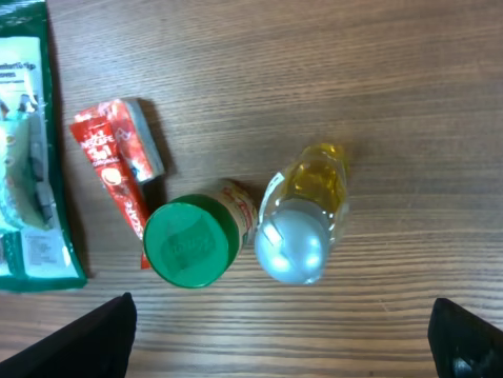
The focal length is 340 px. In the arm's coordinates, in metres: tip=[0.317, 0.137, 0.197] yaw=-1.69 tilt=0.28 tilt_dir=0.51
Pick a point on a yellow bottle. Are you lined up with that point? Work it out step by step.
Yellow bottle: at (304, 205)
Spot straight below the gripper: (299, 255)
Gap right in the picture ≈ 0.000 m
Gap up in the picture ≈ 0.017 m
Picture right, in the arm's axes = (cos(yaw), sin(yaw)) = (cos(-1.69), sin(-1.69)) = (-0.119, -0.993)
Picture up, in the arm's axes = (-sin(yaw), cos(yaw)) = (0.993, -0.119)
Move = gap right × picture right + gap up × picture up = 0.000 × (-0.119, -0.993) + 0.017 × (0.993, -0.119) = (0.017, -0.002) m
Goal = tip + move = (0.317, 0.137) + (0.017, -0.002) = (0.334, 0.135) m
Length of the move = √(0.017² + (-0.002)²) = 0.017 m
Lined up (within 0.02 m)? 0.017 < 0.02, so yes
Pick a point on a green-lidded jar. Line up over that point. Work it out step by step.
Green-lidded jar: at (199, 230)
Spot straight below the gripper: (299, 255)
Gap right in the picture ≈ -0.080 m
Gap up in the picture ≈ -0.023 m (measured parallel to the ground, though from here the point appears above the landing spot)
Picture right, in the arm's axes = (cos(yaw), sin(yaw)) = (cos(-1.69), sin(-1.69)) = (-0.119, -0.993)
Picture up, in the arm's axes = (-sin(yaw), cos(yaw)) = (0.993, -0.119)
Move = gap right × picture right + gap up × picture up = -0.080 × (-0.119, -0.993) + (-0.023) × (0.993, -0.119) = (-0.013, 0.082) m
Goal = tip + move = (0.317, 0.137) + (-0.013, 0.082) = (0.304, 0.219) m
Length of the move = √((-0.013)² + 0.082²) = 0.083 m
Lined up to begin with (within 0.02 m)? 0.083 ≥ 0.02, so no
